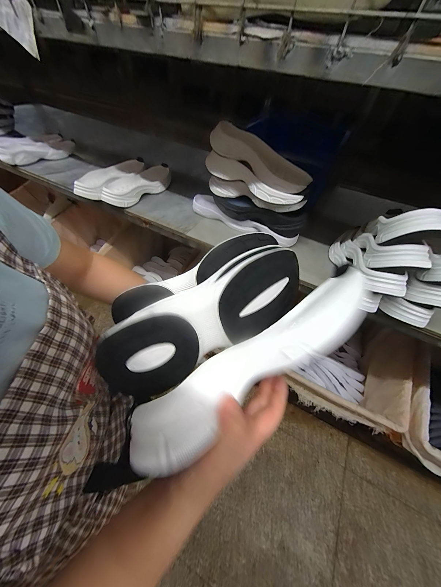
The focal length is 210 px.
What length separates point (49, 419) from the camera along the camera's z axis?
18.4 centimetres

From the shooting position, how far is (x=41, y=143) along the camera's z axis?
89.7 centimetres

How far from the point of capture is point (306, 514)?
0.911m

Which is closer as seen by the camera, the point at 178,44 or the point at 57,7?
the point at 178,44

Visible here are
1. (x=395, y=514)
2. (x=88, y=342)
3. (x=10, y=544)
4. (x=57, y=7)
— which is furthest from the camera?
(x=395, y=514)

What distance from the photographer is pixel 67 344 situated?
0.208 meters

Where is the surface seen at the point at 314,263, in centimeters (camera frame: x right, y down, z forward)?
(26.1, -8.3, 57.4)

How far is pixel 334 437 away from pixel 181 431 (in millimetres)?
1273

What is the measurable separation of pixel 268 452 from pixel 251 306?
110.8 cm

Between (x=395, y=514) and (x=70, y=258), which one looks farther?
(x=395, y=514)

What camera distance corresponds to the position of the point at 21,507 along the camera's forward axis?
0.156 metres

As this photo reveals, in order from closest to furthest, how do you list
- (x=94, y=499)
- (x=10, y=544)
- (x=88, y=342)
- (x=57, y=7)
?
1. (x=10, y=544)
2. (x=88, y=342)
3. (x=94, y=499)
4. (x=57, y=7)

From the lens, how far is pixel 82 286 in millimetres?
375

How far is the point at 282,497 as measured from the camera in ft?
3.087

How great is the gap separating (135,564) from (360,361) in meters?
1.233

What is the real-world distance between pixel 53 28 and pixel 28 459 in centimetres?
69.9

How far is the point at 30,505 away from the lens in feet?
0.548

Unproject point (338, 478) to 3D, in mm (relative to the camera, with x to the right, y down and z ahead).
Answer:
(564, 884, 985)

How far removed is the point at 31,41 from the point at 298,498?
5.640 ft

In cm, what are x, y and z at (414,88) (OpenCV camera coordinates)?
(23.4, -24.7, 24.8)

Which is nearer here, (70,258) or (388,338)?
(70,258)

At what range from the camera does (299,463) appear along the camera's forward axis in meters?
1.015

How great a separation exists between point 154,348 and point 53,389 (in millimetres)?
95
